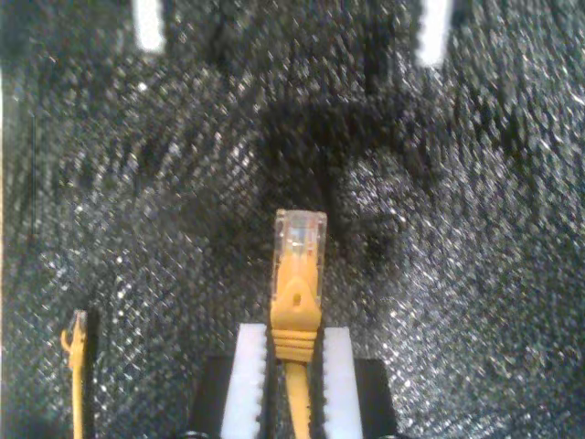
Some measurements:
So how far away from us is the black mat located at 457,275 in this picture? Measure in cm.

37.1 cm.

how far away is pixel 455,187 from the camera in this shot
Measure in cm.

37.3 cm.

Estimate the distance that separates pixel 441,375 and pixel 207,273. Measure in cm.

17.2 cm.

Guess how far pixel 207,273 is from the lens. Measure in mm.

385 mm.

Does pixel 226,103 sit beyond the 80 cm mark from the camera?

No.

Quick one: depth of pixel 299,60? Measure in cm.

38.3 cm.

